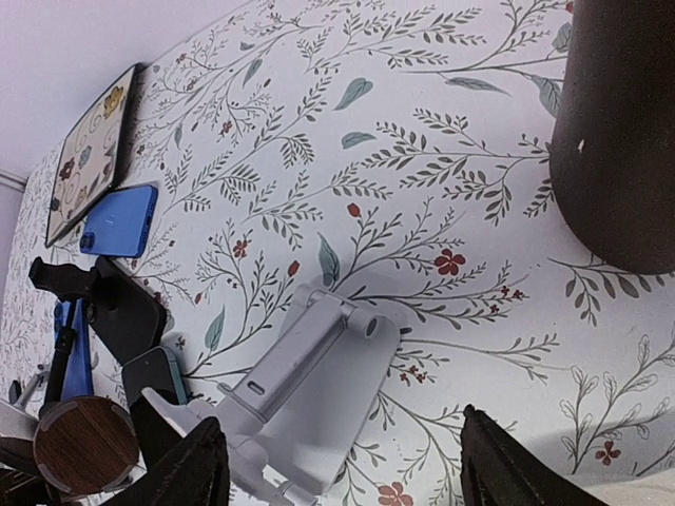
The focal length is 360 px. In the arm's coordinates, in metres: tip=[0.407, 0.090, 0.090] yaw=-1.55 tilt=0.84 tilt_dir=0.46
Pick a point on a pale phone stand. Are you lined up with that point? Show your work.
Pale phone stand: pixel (293, 415)
Where the gripper would land if it went straight down: (416, 399)
Gap right in the image ≈ -0.071 m
Gap up in the image ≈ -0.012 m
Image right, in the arm's axes = (cos(yaw), sin(yaw)) = (cos(-1.55), sin(-1.55)) = (0.021, -1.000)
Image up, in the arm's axes = (-sin(yaw), cos(yaw)) = (1.000, 0.021)
Move = gap right × image right + gap up × image up = -0.071 × (0.021, -1.000) + (-0.012) × (1.000, 0.021) = (-0.013, 0.071) m
Target = tip + move = (0.407, 0.090) + (-0.013, 0.071) = (0.394, 0.161) m
Distance to move = √((-0.013)² + 0.071²) = 0.072 m
Lined up (within 0.02 m)? 0.072 ≥ 0.02, so no
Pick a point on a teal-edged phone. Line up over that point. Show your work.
Teal-edged phone: pixel (120, 220)
Where the gripper would land if it went straight down: (416, 399)
Gap right in the image ≈ -0.277 m
Gap up in the image ≈ 0.148 m
Image right, in the arm's axes = (cos(yaw), sin(yaw)) = (cos(-1.55), sin(-1.55)) = (0.021, -1.000)
Image up, in the arm's axes = (-sin(yaw), cos(yaw)) = (1.000, 0.021)
Move = gap right × image right + gap up × image up = -0.277 × (0.021, -1.000) + 0.148 × (1.000, 0.021) = (0.142, 0.280) m
Target = tip + move = (0.407, 0.090) + (0.142, 0.280) = (0.549, 0.370) m
Distance to move = √(0.142² + 0.280²) = 0.314 m
Lined up before moving (within 0.02 m)? 0.314 ≥ 0.02, so no
